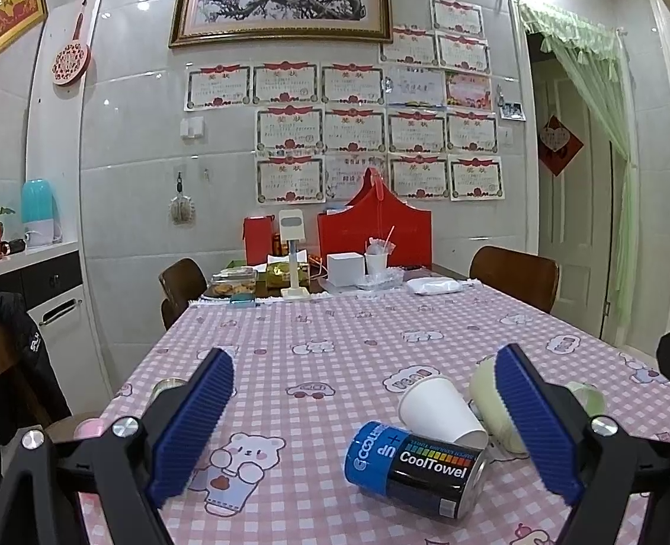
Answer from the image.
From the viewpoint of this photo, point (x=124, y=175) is 131.1 centimeters away.
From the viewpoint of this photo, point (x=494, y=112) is 146.5 centimeters away.
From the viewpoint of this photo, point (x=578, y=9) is 140.2 centimeters away.
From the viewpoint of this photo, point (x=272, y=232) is 132.1 centimeters away.
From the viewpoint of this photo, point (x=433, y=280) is 99.7 centimeters away.
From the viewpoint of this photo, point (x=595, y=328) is 203.5 centimeters away.
